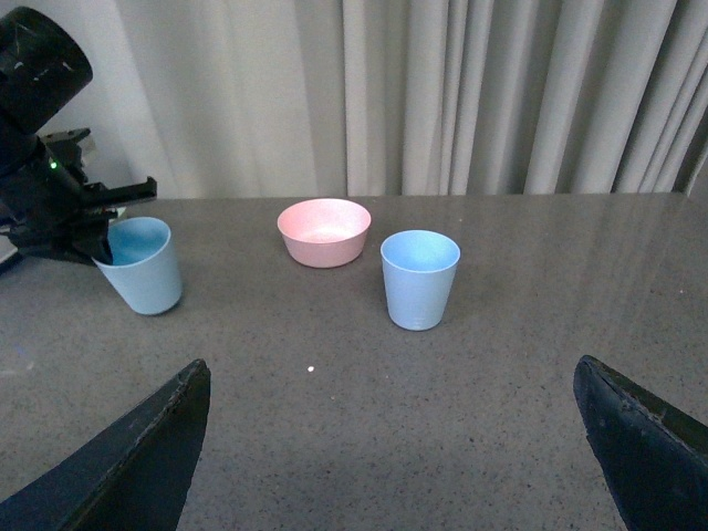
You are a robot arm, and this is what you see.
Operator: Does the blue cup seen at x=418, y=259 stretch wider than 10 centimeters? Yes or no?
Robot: No.
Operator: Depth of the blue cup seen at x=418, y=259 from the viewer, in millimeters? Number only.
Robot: 473
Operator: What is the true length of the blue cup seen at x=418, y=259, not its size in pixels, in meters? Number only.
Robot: 0.104
